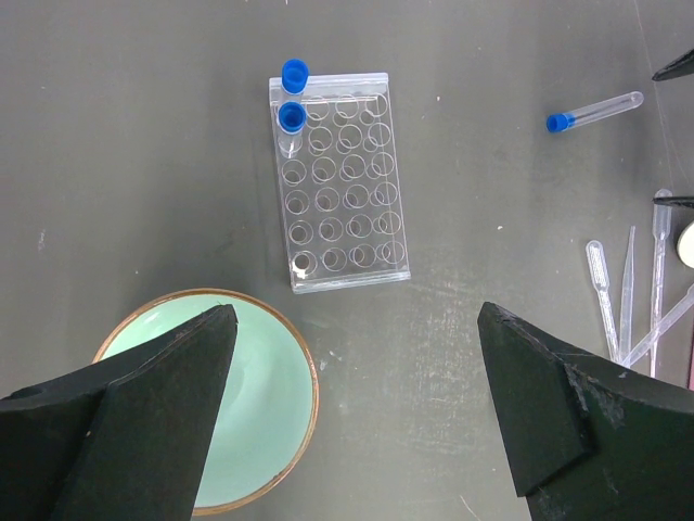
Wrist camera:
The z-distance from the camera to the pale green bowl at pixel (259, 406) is 0.270m.
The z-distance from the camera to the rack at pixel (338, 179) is 0.297m.
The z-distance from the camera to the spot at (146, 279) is 0.275m.
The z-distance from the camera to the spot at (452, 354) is 0.316m.
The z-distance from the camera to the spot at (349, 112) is 0.299m.
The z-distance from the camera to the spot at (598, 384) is 0.078m.
